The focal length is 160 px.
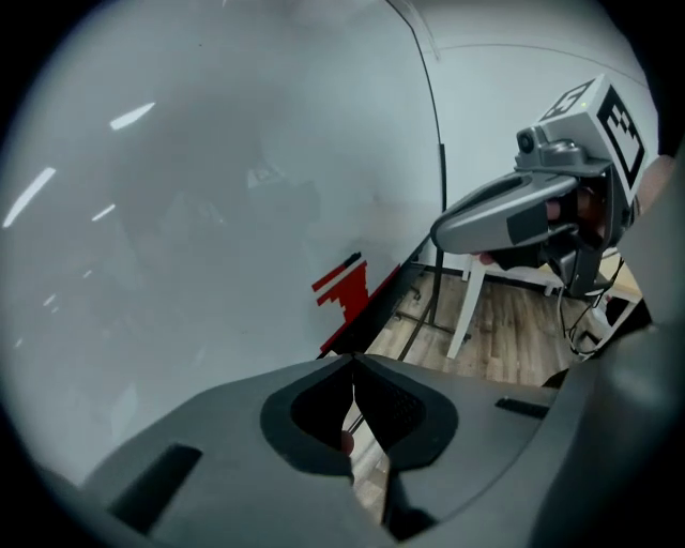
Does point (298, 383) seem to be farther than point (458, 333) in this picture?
No

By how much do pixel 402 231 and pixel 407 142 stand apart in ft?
0.653

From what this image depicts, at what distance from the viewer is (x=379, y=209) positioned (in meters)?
0.251

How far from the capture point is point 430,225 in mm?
510

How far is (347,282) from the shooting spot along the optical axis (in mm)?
230

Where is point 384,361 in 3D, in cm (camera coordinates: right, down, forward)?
(2.5, 5.6, 9.5)

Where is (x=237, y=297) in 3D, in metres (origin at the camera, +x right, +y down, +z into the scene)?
(-0.093, 0.020, 0.122)

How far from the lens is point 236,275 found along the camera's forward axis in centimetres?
11.8

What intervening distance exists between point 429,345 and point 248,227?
1.205m

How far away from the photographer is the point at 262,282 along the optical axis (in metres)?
0.137

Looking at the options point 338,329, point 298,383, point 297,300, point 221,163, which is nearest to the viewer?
point 298,383

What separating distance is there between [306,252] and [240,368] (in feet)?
0.458

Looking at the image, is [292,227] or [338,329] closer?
[292,227]

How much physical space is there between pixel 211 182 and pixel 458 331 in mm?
1026

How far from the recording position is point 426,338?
40.50 inches

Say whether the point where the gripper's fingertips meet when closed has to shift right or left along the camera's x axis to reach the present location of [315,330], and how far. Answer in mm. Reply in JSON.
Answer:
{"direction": "left", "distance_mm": 48}

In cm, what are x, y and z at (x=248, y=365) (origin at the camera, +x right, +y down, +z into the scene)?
(-10.0, 9.5, 13.9)

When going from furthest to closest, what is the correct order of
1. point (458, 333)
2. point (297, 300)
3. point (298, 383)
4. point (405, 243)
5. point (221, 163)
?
point (458, 333) > point (405, 243) > point (297, 300) > point (221, 163) > point (298, 383)

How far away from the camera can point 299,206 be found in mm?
147

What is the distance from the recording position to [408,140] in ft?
0.928

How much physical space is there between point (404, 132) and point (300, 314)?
1.292ft

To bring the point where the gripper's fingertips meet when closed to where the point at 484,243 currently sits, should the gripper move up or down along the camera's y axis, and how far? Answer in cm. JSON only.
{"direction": "up", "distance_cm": 7.1}

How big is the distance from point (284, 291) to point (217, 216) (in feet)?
0.296

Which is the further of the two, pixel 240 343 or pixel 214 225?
pixel 240 343

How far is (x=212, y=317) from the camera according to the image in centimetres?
10.8

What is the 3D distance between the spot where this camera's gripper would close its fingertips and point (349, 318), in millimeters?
144

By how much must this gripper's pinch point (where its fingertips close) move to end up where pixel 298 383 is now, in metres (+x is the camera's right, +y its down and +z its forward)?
(-0.031, 0.000, -0.043)
